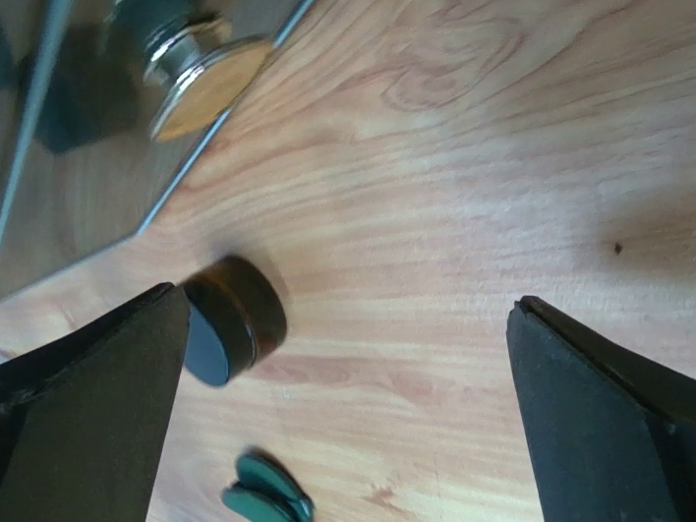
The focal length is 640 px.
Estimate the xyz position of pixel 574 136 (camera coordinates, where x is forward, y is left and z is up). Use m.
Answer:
(0.143, -0.052, 0.029)

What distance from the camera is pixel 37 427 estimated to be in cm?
8.3

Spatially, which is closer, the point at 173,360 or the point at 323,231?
the point at 173,360

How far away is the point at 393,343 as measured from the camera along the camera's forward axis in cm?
22.1

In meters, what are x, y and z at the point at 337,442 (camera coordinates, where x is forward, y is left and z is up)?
(0.277, 0.004, -0.078)

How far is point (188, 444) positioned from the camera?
0.405 metres

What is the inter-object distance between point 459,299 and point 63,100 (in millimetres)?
120

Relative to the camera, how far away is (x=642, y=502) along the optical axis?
81 mm

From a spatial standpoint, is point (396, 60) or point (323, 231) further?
point (323, 231)

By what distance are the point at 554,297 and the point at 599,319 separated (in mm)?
12

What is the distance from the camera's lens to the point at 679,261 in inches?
5.53

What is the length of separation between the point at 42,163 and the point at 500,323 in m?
0.135

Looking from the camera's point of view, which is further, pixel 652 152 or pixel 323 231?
pixel 323 231

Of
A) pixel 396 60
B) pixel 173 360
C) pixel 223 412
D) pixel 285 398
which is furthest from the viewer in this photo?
pixel 223 412

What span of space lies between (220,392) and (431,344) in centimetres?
16.3

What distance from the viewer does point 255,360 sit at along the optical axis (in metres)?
0.256

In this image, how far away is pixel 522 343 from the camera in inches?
5.36

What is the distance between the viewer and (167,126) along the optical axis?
0.174 m

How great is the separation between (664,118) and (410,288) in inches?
3.73

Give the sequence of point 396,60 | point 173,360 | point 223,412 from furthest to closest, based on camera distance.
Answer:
point 223,412 → point 396,60 → point 173,360

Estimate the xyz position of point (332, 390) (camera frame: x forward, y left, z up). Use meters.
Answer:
(0.260, 0.006, -0.053)

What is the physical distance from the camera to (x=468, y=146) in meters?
0.164

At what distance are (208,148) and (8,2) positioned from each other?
0.440 feet
